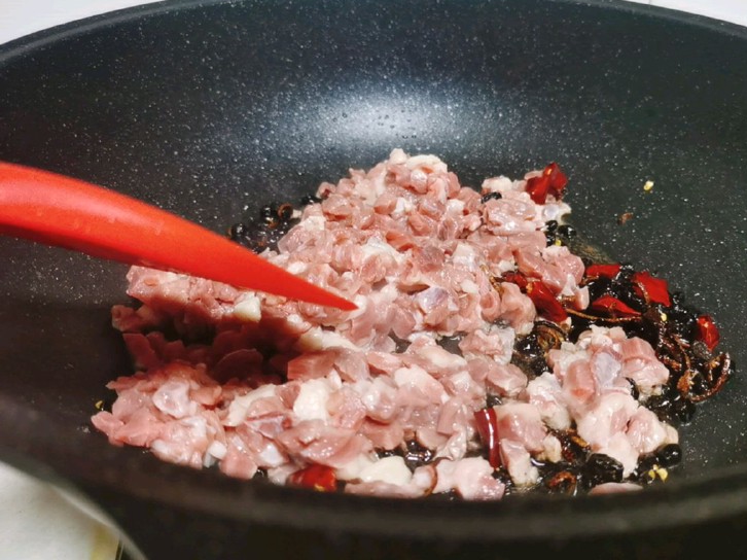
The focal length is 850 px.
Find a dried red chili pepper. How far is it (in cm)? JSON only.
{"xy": [489, 433], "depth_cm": 24.4}
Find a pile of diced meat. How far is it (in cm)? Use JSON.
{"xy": [384, 348], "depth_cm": 27.6}
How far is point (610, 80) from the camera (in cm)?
32.0
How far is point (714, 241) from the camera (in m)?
0.298
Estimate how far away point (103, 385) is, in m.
0.252
